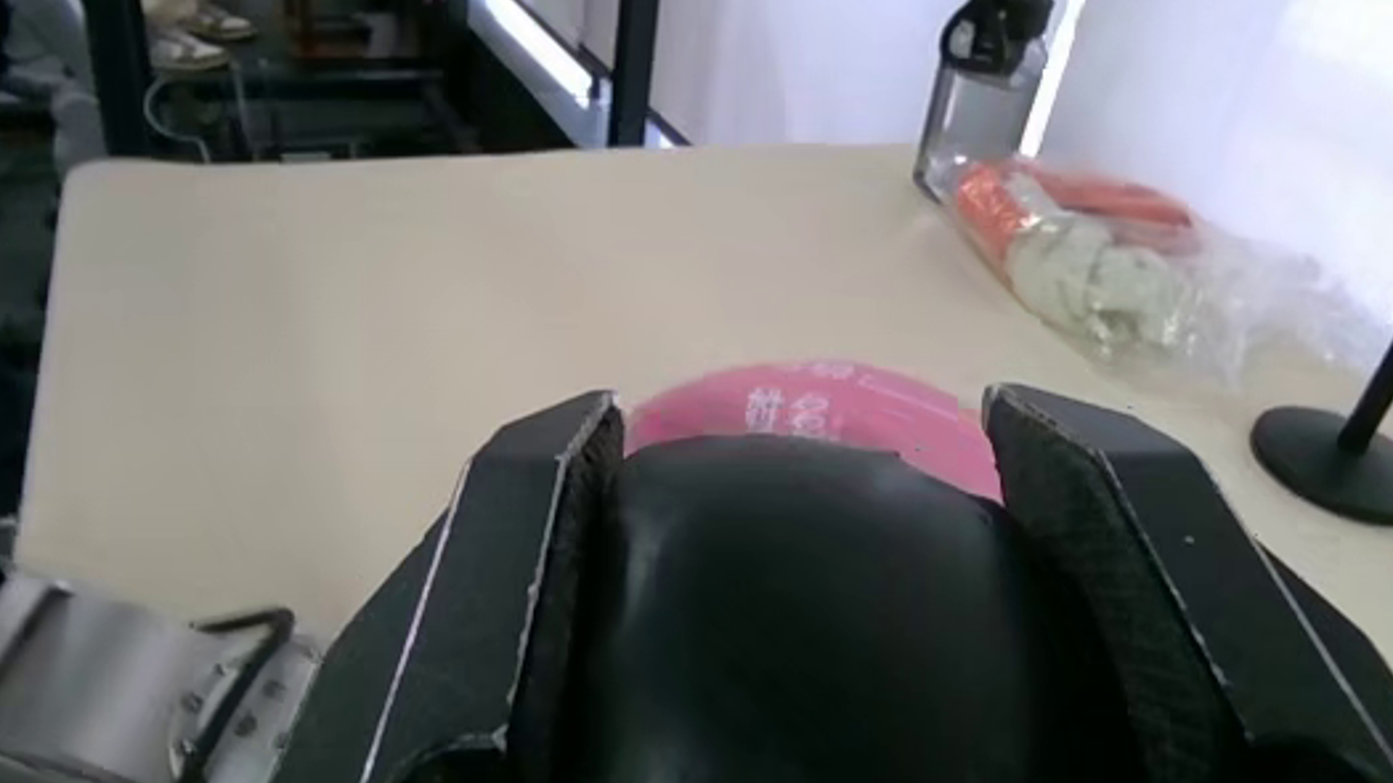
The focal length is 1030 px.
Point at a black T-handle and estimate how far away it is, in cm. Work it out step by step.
Position in the image: (839, 712)
Edges: (574, 720), (1126, 720)
Span in pixels = 1126 − 574 = 552 px
Physical span ≈ 3.6 cm
Depth = focal length × physical span / span in pixels = 1030 × 3.6 / 552 = 6.7 cm
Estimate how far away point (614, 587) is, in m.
0.072
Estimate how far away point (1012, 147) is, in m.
0.836
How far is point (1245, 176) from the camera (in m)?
0.831
